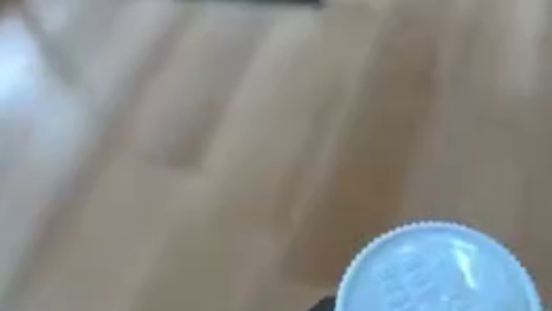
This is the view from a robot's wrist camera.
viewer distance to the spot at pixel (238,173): 29.6 cm
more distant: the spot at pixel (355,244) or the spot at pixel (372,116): the spot at pixel (372,116)
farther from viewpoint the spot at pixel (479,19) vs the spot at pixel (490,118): the spot at pixel (479,19)
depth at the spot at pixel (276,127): 31.1 cm
